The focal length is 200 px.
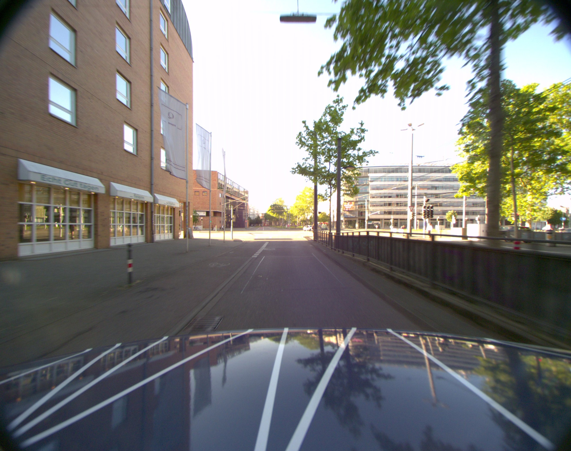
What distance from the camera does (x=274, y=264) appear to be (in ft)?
28.2

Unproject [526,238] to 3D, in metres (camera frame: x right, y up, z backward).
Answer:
(16.95, -0.73, -14.18)

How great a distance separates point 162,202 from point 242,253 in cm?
871

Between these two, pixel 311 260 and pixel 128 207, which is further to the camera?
pixel 128 207

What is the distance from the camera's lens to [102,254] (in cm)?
965

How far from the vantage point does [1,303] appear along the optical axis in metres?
4.06

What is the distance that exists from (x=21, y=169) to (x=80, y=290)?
250 inches

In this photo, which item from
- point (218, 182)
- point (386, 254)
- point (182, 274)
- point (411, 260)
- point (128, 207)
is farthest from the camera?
point (218, 182)

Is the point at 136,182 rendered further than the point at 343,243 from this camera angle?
Yes

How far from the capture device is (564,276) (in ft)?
20.5

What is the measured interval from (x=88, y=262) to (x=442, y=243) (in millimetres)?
22433

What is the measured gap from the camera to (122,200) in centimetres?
1235

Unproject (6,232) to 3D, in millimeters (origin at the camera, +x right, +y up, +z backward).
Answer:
(-9887, -171, -7082)

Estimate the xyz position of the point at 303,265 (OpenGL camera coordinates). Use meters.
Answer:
(0.69, -1.58, -8.33)

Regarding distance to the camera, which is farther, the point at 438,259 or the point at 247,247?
the point at 247,247

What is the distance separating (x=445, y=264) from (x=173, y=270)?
7786 mm

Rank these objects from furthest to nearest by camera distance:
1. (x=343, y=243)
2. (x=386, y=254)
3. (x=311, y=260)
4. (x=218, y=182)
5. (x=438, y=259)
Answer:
(x=218, y=182) → (x=311, y=260) → (x=343, y=243) → (x=386, y=254) → (x=438, y=259)

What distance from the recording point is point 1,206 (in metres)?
6.96

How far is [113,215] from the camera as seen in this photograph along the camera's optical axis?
11820 millimetres

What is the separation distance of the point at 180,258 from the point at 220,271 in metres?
3.68

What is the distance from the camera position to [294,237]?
25.3m

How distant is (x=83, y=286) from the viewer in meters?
5.20

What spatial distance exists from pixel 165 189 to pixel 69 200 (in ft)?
24.9
